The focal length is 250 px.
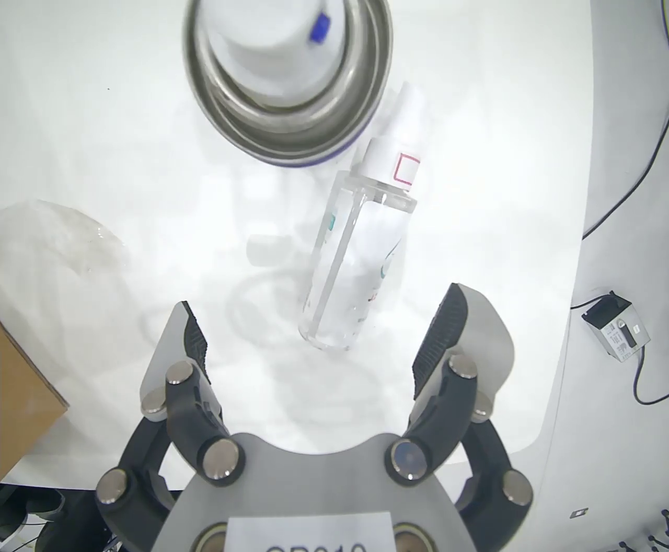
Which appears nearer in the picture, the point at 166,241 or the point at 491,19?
the point at 491,19

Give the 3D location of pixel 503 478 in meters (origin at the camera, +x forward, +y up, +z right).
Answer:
(0.064, -0.053, 0.047)

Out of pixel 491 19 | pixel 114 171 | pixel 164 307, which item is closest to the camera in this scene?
pixel 491 19

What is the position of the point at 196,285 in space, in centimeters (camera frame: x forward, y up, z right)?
(18.5, -0.5, -9.6)

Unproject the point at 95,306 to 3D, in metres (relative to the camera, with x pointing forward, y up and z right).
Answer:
(0.195, -0.022, -0.183)

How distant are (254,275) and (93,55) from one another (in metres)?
0.156

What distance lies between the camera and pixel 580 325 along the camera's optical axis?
854mm

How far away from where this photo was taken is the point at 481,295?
0.307 feet

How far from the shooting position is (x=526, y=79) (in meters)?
0.127

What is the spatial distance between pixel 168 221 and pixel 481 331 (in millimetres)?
185

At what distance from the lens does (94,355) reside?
0.713 feet

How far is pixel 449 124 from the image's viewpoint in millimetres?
138

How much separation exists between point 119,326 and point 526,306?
0.319 m

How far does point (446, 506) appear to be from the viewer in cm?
5.2

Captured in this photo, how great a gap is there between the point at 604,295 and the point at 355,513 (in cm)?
116.6

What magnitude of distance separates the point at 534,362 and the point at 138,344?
0.330m

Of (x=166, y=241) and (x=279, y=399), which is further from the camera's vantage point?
(x=279, y=399)

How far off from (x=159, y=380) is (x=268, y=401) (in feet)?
0.562

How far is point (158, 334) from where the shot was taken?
8.10 inches

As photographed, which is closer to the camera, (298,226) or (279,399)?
(298,226)

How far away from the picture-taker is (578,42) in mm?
117

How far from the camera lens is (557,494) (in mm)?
1230

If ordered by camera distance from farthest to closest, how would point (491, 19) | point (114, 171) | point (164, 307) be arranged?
point (164, 307) > point (114, 171) > point (491, 19)
